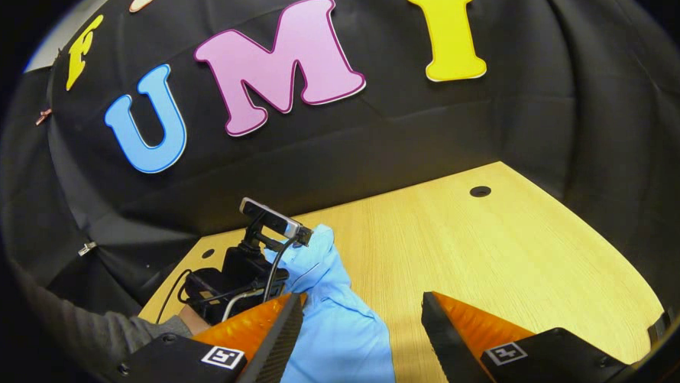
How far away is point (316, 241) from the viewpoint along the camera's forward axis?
1.793ft

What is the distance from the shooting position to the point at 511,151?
23.04 inches

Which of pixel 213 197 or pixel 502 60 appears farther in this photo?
pixel 213 197

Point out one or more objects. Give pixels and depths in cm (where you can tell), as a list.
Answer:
- grey sleeve (97,334)
- shirt (334,374): 23.0 cm

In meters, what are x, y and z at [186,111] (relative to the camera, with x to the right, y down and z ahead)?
(-0.434, -0.247, 0.554)

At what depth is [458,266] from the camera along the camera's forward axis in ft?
1.105

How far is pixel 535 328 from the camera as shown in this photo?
0.174m

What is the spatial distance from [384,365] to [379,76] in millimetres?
619

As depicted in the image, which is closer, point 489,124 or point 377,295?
point 377,295

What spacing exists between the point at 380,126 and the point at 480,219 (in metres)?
0.343

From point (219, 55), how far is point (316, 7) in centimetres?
27.2

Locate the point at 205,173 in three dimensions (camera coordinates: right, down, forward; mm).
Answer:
(-407, -61, 663)

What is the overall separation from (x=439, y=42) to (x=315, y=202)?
598 millimetres

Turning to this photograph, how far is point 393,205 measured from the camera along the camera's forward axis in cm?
61.2

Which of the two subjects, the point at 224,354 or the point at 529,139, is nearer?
the point at 224,354

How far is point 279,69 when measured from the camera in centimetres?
50.4

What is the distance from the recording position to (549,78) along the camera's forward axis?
42.6 centimetres

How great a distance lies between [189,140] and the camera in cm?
60.2
